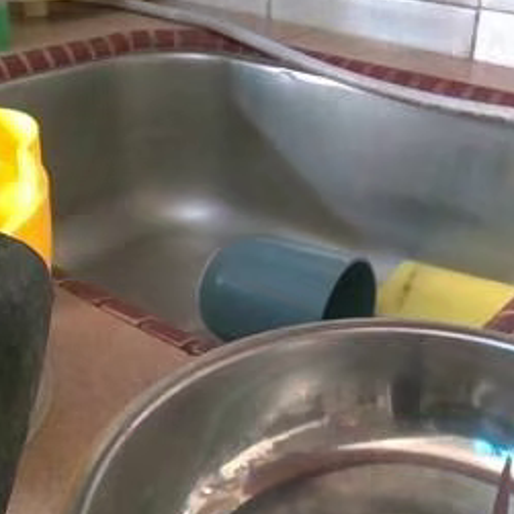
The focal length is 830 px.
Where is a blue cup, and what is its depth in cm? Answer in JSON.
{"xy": [263, 283], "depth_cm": 48.7}
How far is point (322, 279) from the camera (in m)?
0.470
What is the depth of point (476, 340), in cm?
21.3
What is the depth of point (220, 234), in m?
0.658
